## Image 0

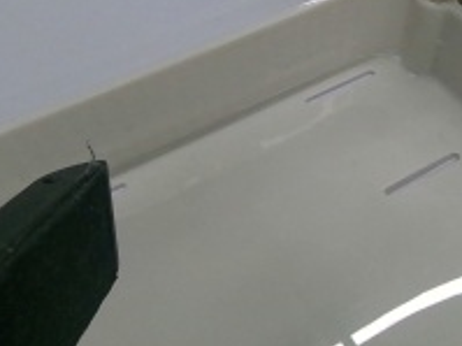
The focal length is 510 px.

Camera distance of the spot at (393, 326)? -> Around 152 millimetres.
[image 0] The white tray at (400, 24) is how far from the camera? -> Around 205 millimetres.
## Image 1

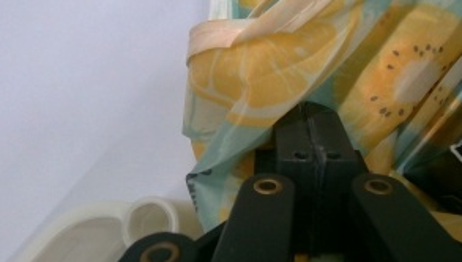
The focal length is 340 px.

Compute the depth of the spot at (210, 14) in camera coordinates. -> Around 135 millimetres.
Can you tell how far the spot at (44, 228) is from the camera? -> Around 154 millimetres.
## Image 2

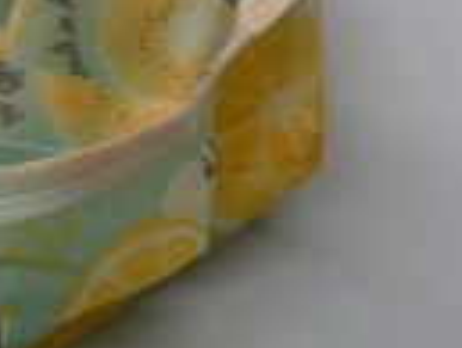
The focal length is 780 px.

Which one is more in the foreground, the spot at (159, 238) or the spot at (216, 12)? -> The spot at (159, 238).
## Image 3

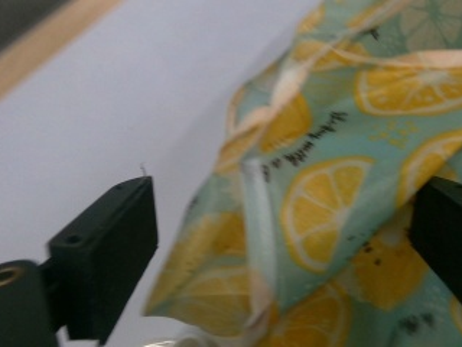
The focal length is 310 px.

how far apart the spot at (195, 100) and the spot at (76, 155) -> Around 97 millimetres.
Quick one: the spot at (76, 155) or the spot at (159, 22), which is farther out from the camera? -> The spot at (159, 22).
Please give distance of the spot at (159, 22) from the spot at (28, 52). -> Around 145 millimetres.
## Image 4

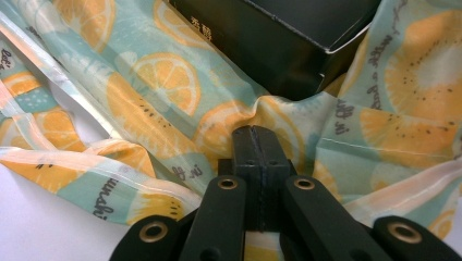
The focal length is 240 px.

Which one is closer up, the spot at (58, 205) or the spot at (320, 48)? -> The spot at (320, 48).
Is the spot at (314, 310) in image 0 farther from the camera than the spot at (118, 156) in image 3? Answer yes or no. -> No.
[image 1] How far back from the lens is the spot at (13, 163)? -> Around 166 millimetres.
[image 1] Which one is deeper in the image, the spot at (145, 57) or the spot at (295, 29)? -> The spot at (145, 57).
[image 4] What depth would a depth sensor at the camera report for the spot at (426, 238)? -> Around 52 millimetres.
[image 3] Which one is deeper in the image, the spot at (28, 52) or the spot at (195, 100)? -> The spot at (28, 52).
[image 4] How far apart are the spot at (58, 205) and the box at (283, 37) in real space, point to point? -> Around 125 millimetres.
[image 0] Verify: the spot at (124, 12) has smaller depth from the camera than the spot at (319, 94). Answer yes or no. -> No.
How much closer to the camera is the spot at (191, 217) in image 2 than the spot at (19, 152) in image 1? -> 33 millimetres.
